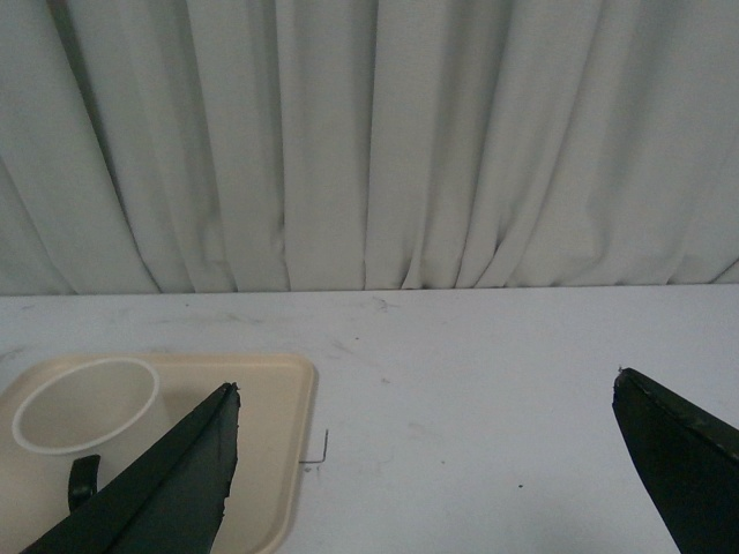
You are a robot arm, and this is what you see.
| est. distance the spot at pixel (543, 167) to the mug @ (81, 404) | 51 cm |
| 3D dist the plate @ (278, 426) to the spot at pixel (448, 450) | 16 cm |
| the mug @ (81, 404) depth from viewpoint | 38 cm |
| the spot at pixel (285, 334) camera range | 56 cm |
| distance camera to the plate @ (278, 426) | 43 cm |
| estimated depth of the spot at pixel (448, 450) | 41 cm |
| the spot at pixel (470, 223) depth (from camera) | 57 cm |
